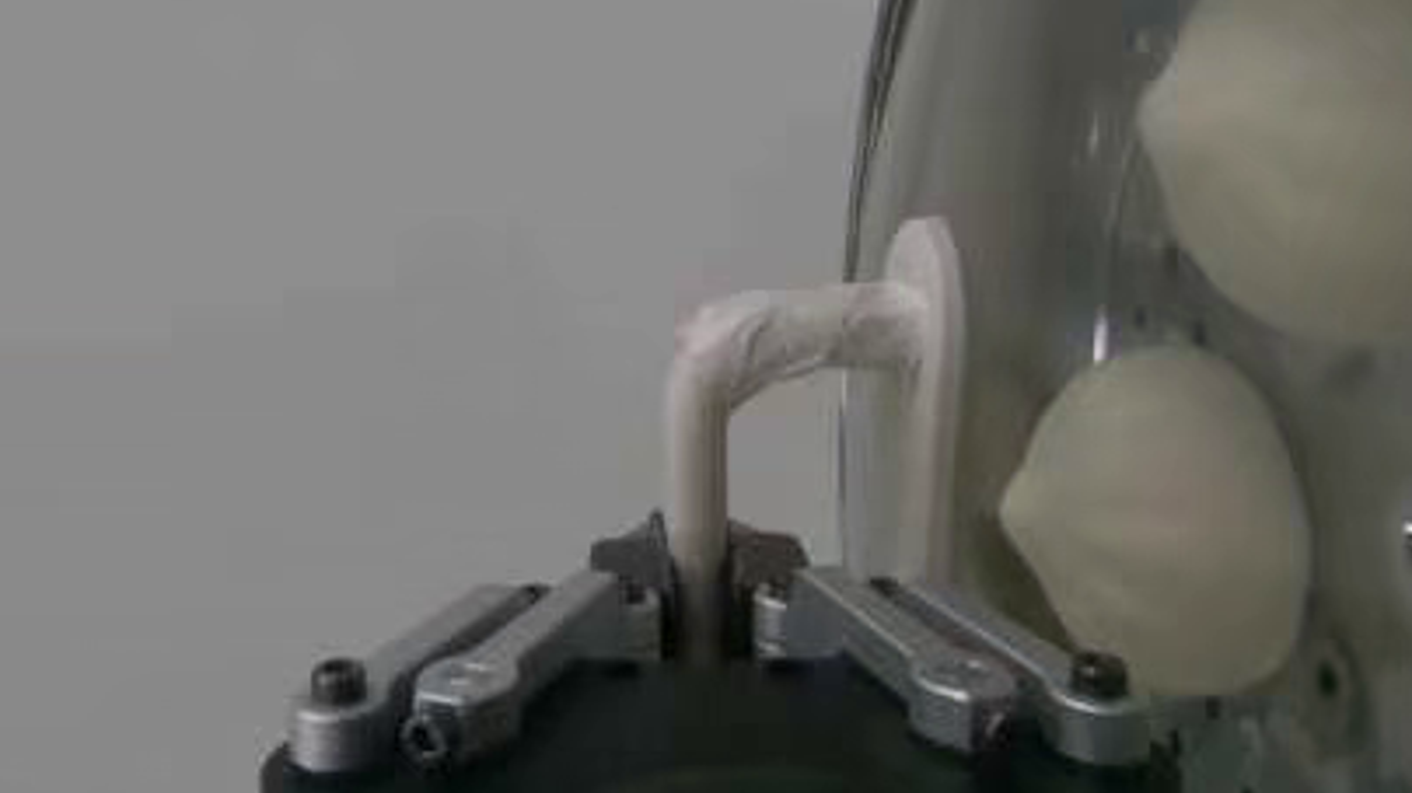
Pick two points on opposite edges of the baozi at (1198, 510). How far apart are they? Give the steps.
True size ≈ 5.7 cm
Opposite edges: (1053, 600), (1288, 455)
Apparent size = sqrt((1288 - 1053)^2 + (600 - 455)^2) = 276 px
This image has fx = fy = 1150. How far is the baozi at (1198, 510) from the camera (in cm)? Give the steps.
Distance from the camera = focal length * true size / apparent size = 1150 * 5.7 / 276 = 23.8 cm
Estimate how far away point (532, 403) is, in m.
0.469
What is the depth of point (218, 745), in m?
0.498
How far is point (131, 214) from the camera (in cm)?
46.7
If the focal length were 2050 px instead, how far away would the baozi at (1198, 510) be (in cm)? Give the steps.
Distance from the camera = focal length * true size / apparent size = 2050 * 5.7 / 276 = 42.3 cm
